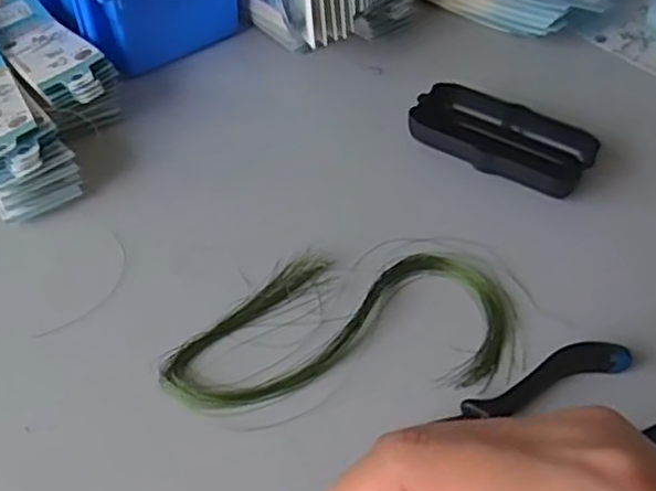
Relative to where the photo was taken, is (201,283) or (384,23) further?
(384,23)

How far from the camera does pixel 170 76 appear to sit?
523 millimetres

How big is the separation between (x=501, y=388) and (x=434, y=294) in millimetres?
63

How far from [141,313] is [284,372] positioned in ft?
0.28

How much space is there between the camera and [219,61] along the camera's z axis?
0.54 metres

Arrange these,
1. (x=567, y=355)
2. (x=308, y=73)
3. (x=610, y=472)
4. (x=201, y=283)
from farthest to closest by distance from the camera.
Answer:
(x=308, y=73), (x=201, y=283), (x=567, y=355), (x=610, y=472)

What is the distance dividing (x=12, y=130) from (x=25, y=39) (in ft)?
0.41

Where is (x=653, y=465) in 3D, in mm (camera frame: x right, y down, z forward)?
(67, 45, 156)

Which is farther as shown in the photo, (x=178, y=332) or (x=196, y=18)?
(x=196, y=18)

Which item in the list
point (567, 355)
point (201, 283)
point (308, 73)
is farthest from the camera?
point (308, 73)

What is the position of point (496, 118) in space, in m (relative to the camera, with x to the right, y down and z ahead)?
(0.109, -0.082, 0.473)

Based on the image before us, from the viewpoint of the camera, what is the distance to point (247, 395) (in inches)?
13.85

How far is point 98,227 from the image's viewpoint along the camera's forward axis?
0.42 meters

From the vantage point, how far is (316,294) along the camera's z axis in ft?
1.29

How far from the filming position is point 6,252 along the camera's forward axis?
0.41 meters

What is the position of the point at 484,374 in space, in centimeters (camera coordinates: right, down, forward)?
(7.6, 6.3, 36.3)

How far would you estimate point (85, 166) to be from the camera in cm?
44.7

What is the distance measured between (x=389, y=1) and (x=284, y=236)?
22.0 centimetres

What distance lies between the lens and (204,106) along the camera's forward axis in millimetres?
502

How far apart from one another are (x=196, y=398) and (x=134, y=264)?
3.80 inches

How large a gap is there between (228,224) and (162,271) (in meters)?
0.05

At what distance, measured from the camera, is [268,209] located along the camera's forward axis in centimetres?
43.7

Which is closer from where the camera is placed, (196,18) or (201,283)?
(201,283)
